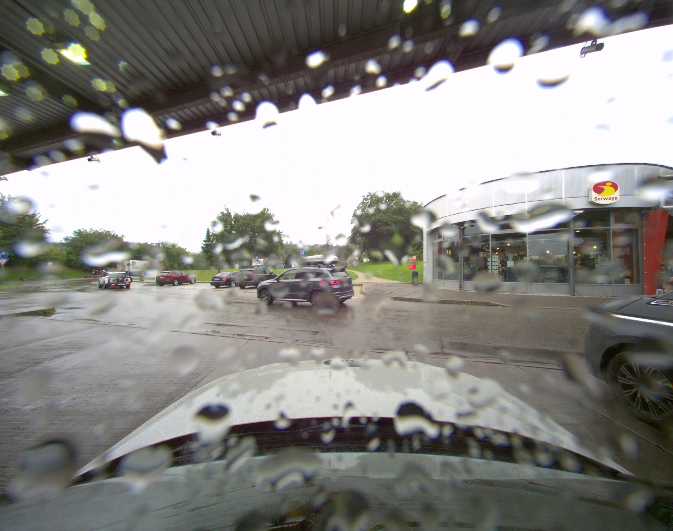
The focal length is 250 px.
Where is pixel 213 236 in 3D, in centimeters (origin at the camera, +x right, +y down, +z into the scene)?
(-2659, -571, 5260)

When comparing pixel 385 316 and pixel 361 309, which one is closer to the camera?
pixel 385 316

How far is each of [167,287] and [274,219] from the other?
104 feet

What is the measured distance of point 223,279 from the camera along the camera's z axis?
70.4 ft

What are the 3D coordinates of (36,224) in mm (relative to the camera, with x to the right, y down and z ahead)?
(-49442, -6271, 40865)

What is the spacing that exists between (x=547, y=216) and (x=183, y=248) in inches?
3561

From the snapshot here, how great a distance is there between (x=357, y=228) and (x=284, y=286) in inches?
1383

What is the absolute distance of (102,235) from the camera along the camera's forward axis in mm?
59626

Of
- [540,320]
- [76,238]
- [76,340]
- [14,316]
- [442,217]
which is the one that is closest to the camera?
[76,340]

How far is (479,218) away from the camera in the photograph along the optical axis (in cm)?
1299

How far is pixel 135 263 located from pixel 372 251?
62.9m

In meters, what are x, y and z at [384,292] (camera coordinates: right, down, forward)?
(2.26, 1.45, 13.24)

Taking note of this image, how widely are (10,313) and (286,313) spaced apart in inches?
346

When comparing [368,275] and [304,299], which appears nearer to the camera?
[304,299]

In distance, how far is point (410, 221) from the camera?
4418 centimetres

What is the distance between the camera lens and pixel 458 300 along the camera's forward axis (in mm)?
9769

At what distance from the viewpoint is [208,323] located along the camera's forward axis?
6.86 meters

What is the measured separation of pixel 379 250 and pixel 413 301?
35134 millimetres

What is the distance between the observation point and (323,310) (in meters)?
8.92

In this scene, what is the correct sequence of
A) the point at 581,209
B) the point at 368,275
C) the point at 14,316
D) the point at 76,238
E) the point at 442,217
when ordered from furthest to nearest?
the point at 76,238, the point at 368,275, the point at 442,217, the point at 581,209, the point at 14,316

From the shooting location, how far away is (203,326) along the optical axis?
679cm

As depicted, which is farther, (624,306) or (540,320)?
(540,320)

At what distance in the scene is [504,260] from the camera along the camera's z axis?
12271mm
